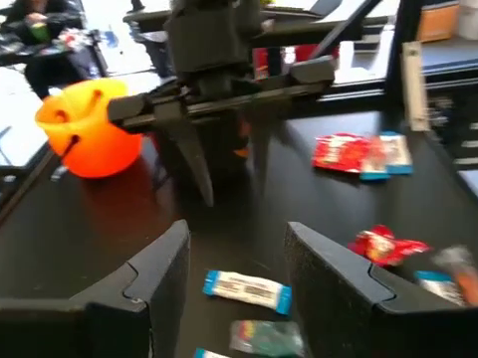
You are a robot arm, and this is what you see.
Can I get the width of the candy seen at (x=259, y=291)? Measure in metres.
0.029 metres
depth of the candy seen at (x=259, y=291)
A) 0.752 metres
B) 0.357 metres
B)
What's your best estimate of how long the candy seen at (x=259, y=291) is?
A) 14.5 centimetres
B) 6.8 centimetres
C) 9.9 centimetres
C)
